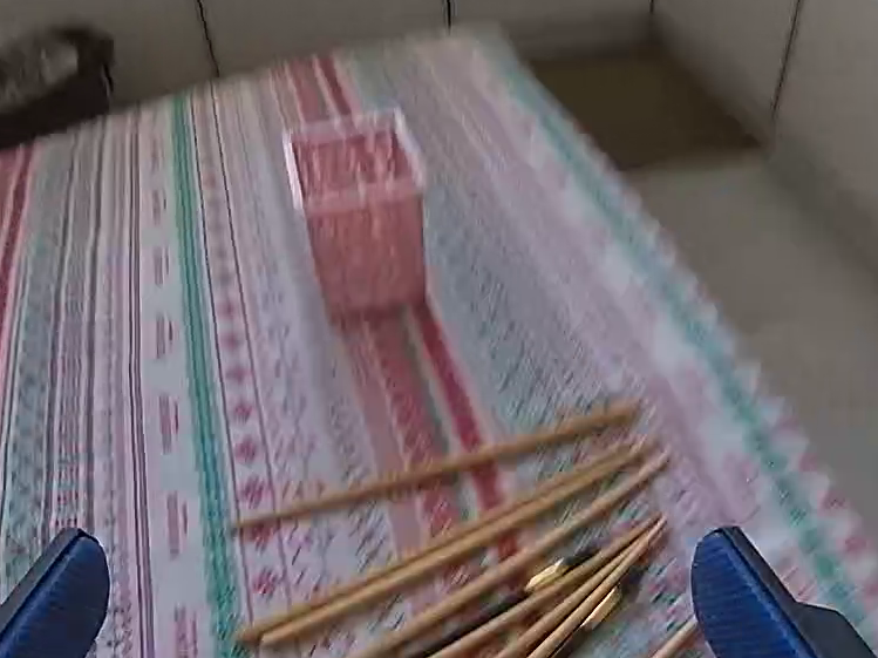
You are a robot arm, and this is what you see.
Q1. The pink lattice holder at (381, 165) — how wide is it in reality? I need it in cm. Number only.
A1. 6.6

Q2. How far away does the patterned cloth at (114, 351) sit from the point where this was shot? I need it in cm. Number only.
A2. 47.0

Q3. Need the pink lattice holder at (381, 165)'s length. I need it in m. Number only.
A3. 0.122

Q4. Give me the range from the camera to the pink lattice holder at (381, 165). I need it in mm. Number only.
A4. 436

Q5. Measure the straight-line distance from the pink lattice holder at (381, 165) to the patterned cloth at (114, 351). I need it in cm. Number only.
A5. 22.0

